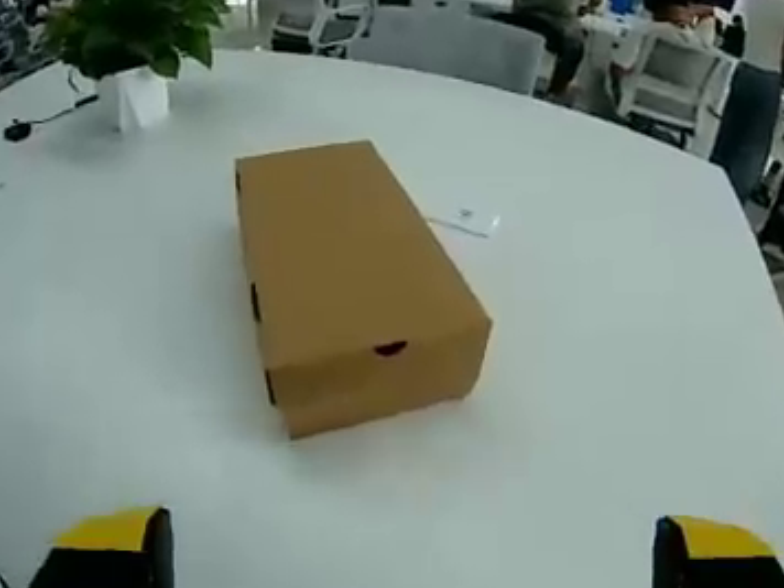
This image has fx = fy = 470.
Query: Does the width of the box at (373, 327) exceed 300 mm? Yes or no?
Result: No
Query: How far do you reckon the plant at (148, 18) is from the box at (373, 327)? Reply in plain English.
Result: The vector from the plant at (148, 18) to the box at (373, 327) has a length of 711 mm.
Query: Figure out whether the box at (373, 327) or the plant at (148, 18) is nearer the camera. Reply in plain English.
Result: From the camera's viewpoint, the closer of the plant at (148, 18) and the box at (373, 327) is the box.
